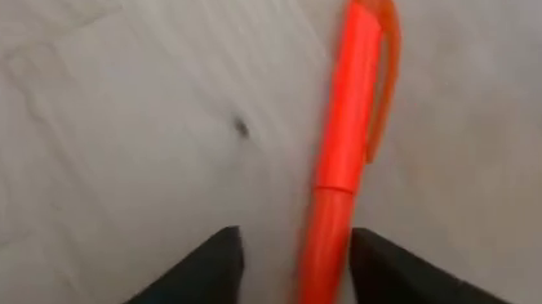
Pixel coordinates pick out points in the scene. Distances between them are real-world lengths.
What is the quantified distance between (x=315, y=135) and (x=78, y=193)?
0.173 ft

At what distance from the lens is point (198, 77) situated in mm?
92

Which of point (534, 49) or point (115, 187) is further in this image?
point (534, 49)

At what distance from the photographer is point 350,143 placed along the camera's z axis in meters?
0.10

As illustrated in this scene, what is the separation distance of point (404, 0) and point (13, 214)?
10.2 cm

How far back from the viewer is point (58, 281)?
7.9 centimetres

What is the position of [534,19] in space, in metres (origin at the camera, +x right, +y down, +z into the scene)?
(0.070, -0.035, 0.116)

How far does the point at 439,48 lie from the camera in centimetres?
10.8

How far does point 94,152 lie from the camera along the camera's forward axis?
84mm

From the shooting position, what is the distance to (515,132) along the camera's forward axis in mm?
110

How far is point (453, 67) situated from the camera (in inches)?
4.24

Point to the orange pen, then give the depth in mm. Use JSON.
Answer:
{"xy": [342, 144], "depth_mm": 95}

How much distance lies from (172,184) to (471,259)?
73mm

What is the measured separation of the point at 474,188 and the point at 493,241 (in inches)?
0.54

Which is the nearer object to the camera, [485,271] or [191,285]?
[191,285]

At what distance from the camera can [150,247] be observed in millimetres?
84

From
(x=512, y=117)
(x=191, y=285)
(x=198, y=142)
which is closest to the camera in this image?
(x=191, y=285)

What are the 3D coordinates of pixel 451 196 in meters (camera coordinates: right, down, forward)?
(0.043, 0.011, 0.103)
